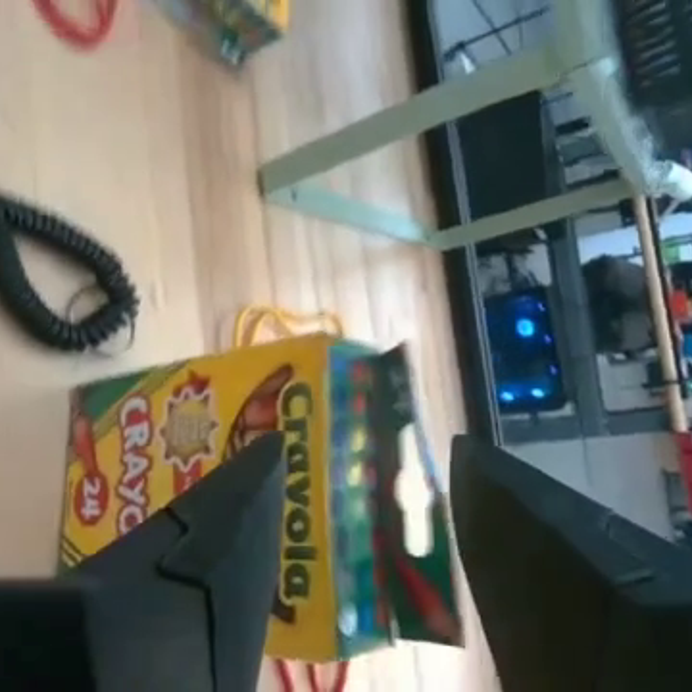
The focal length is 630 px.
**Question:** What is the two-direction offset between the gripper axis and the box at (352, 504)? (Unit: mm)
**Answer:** 3 mm left; 27 mm down

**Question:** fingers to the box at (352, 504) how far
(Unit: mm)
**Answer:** 37 mm

